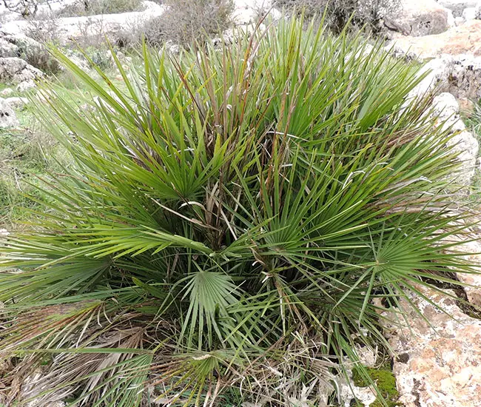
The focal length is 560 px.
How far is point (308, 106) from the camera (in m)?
1.35
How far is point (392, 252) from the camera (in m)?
1.30
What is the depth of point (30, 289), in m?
1.37
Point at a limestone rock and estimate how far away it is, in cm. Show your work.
Location: (458, 138)
Edges: (442, 93), (471, 183)
Span in pixels = √((471 − 442)² + (183 − 93)²) = 95 px
Actual span ≈ 38.0 cm
Depth = focal length × actual span ÷ span in pixels = 560 × 38.0 ÷ 95 = 224.0 cm
